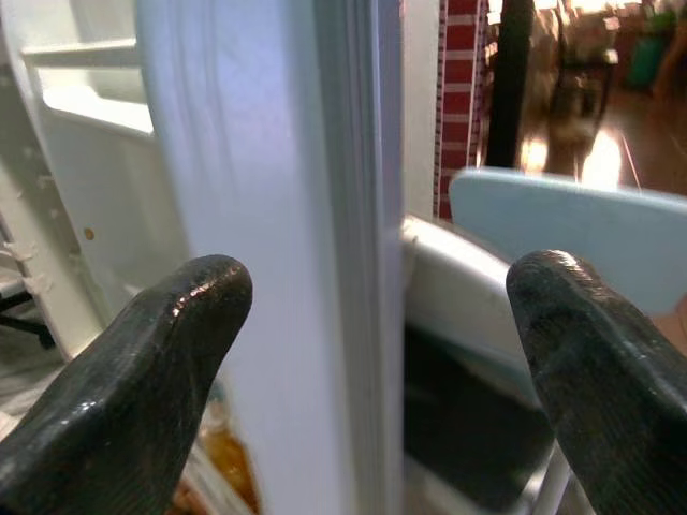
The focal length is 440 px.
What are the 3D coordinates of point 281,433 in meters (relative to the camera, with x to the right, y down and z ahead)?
(-0.043, 0.133, 0.314)

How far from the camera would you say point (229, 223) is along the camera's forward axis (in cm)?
23.5

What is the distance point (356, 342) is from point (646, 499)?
9.07 inches

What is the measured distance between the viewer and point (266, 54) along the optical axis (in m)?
0.203

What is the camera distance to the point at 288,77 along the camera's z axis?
0.210 metres

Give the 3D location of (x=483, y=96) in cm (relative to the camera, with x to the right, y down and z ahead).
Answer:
(26.2, -28.6, 78.8)

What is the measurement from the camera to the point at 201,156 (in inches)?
8.56

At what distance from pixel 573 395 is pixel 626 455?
0.013 meters

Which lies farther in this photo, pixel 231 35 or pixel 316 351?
pixel 316 351

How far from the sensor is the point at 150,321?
0.067 meters

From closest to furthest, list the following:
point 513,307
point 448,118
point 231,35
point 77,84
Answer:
point 513,307 < point 231,35 < point 77,84 < point 448,118

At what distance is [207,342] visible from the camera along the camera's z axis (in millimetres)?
80

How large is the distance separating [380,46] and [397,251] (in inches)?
4.53

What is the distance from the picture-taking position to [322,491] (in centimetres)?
35.4

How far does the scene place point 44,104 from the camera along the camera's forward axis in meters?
0.453

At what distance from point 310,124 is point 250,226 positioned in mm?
64

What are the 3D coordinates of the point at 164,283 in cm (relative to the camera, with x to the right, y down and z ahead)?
(-3.2, 0.6, 7.8)

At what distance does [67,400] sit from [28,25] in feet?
1.732

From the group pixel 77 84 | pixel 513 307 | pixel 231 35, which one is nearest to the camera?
pixel 513 307

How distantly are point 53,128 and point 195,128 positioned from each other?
35.6 cm

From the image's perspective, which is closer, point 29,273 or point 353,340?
point 353,340

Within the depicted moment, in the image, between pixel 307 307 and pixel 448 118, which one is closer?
pixel 307 307

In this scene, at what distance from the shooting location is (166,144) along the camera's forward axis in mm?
214
